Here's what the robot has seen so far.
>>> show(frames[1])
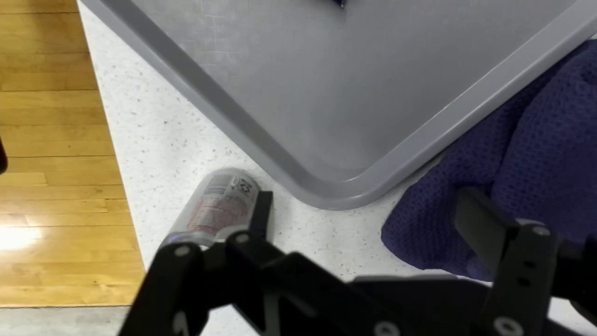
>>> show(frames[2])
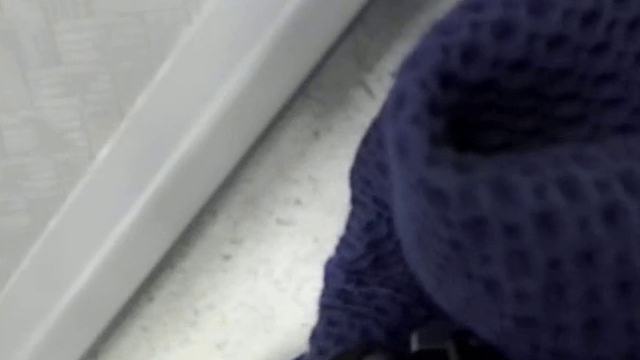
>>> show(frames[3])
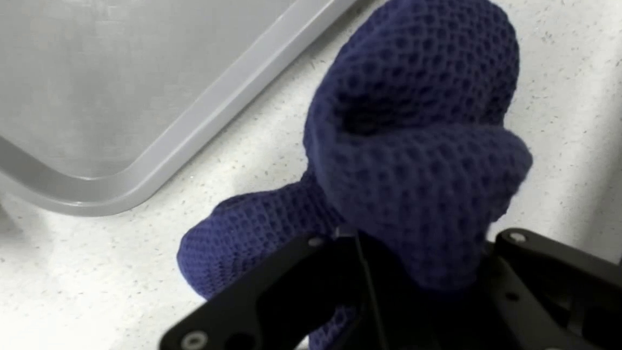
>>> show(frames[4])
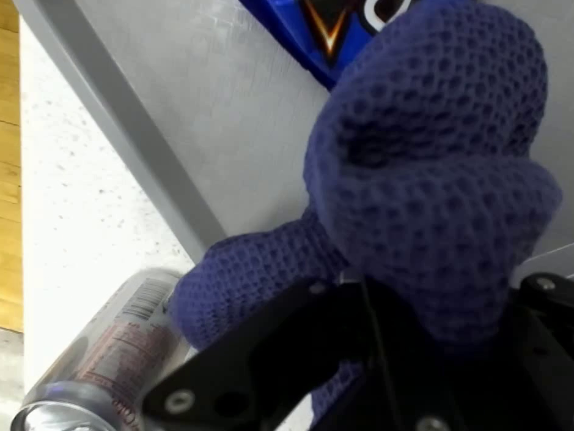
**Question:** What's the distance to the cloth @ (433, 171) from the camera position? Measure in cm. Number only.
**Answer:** 10.1

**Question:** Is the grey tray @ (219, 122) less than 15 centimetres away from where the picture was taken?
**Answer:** no

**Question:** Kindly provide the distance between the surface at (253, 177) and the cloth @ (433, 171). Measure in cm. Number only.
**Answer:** 16.0

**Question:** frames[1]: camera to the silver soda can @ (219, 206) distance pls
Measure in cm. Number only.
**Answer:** 23.0

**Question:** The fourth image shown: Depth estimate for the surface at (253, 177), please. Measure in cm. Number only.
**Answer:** 25.2

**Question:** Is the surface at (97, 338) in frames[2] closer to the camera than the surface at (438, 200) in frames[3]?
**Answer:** no

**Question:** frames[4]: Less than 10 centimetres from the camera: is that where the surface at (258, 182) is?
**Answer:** no

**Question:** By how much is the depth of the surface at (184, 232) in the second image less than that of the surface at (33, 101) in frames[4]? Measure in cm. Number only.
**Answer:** 8.8

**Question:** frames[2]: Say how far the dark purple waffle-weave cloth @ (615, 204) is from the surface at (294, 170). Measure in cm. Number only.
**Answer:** 8.5

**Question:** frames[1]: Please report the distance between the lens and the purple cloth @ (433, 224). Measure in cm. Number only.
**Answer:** 28.8

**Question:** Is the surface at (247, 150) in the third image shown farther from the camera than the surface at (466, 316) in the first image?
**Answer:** yes

